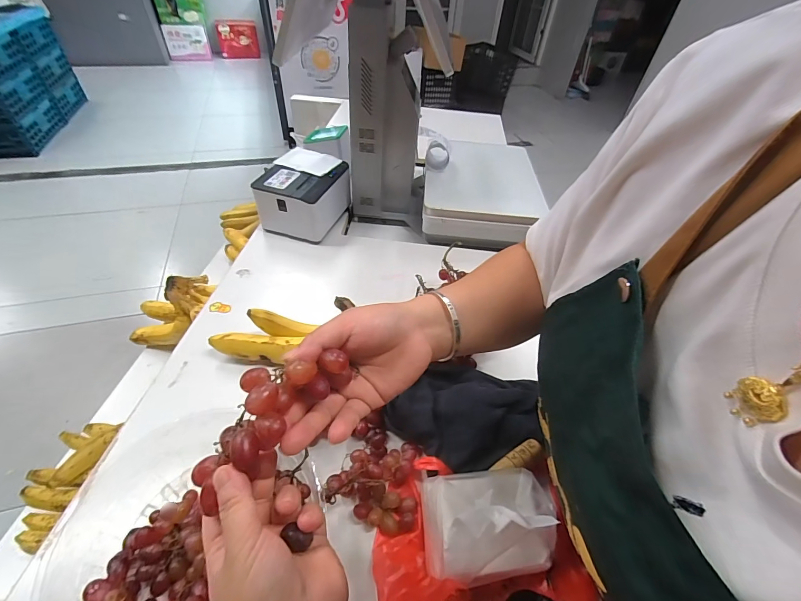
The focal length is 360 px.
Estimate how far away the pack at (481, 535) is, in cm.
38.1
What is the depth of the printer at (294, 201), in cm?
80.3
